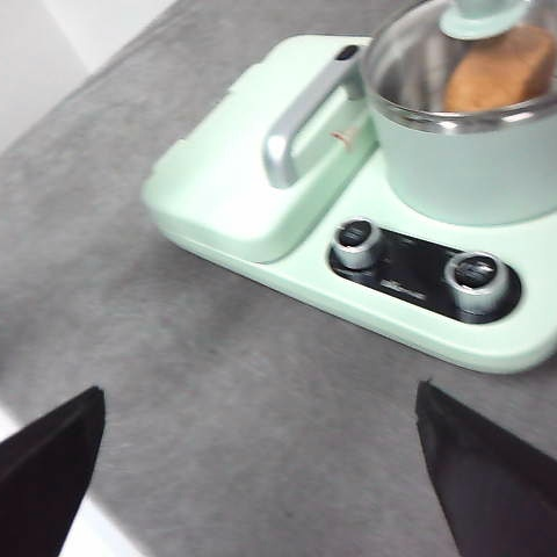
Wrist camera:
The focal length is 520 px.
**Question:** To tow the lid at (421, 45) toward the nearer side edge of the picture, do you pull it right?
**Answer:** Yes

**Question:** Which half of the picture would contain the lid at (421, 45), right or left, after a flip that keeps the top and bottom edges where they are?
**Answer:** Left

